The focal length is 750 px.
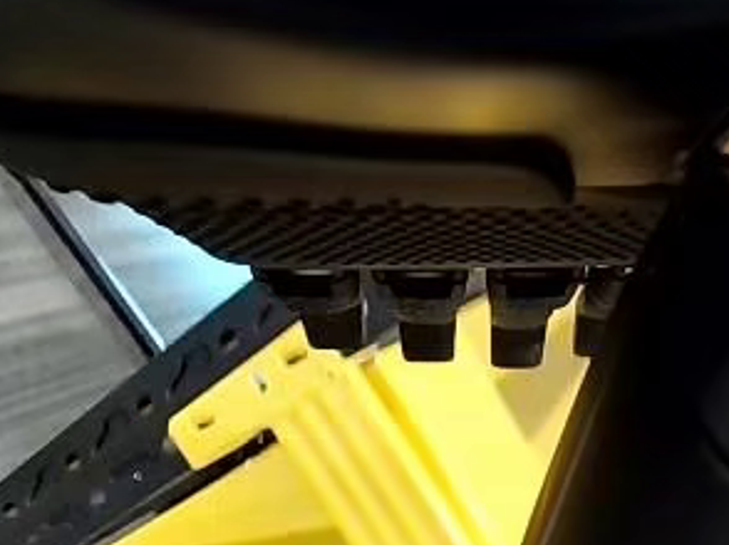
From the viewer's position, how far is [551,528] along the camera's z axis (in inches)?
2.81

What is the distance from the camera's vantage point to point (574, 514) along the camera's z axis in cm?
6.8

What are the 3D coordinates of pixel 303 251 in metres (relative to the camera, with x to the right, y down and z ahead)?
(-0.007, -0.002, 0.091)

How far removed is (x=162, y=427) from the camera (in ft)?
1.214

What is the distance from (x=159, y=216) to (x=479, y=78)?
3.7 cm

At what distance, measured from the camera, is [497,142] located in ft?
0.196

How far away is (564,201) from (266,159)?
0.025 metres

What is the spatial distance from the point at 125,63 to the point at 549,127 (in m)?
0.030

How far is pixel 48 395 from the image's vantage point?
961mm

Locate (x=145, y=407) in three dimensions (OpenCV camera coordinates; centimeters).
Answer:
(-10.7, 6.7, 38.0)

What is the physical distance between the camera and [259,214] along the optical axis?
79 mm

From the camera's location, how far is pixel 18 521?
1.407 feet

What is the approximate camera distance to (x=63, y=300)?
3.543ft

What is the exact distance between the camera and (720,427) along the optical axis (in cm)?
5.6

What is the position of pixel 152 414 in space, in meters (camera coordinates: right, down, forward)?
(-0.102, 0.070, 0.373)
